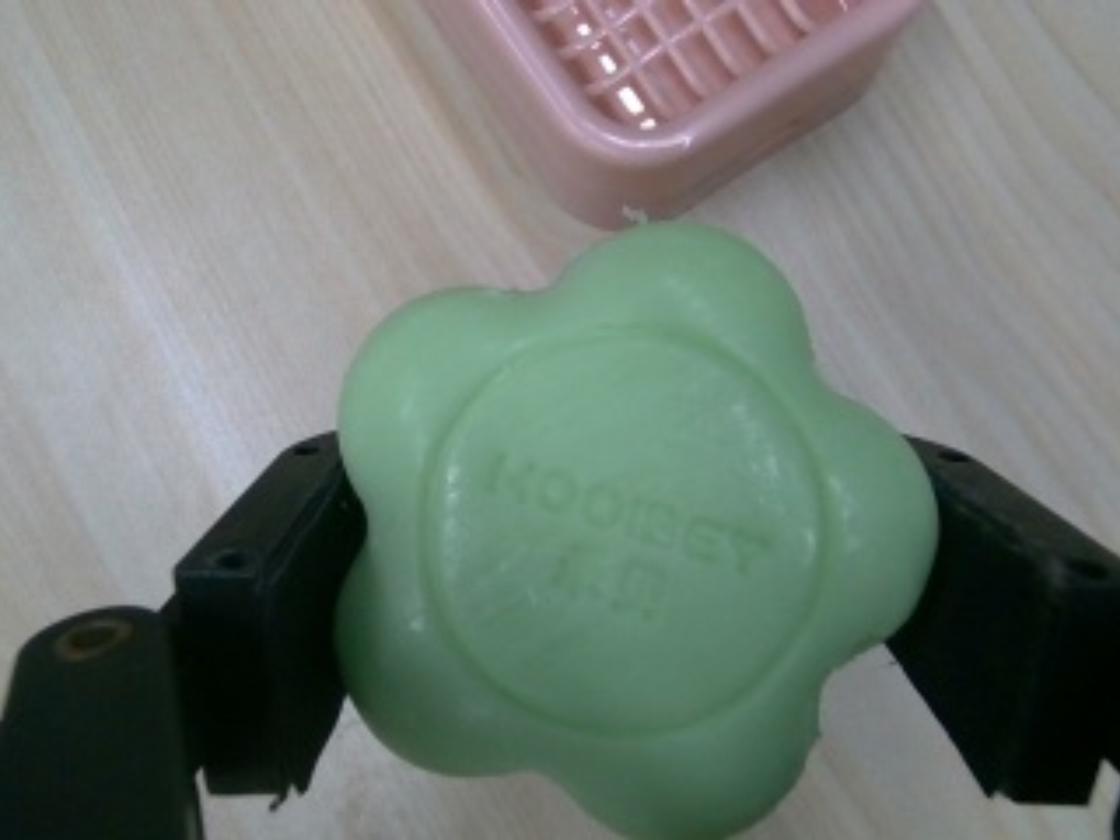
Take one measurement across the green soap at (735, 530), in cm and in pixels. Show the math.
True size ≈ 5.6 cm
Edges: (370, 525), (937, 534)
Apparent size = √((937 − 370)² + (534 − 525)²) = 567 px
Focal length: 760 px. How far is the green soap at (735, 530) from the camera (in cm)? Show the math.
Distance = focal length × true size / apparent size = 760 × 5.6 / 567 = 7.5 cm
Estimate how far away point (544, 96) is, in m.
0.14
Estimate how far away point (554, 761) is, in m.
0.07
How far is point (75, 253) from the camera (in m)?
0.17
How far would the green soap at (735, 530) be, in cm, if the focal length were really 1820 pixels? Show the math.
Distance = focal length × true size / apparent size = 1820 × 5.6 / 567 = 18.0 cm
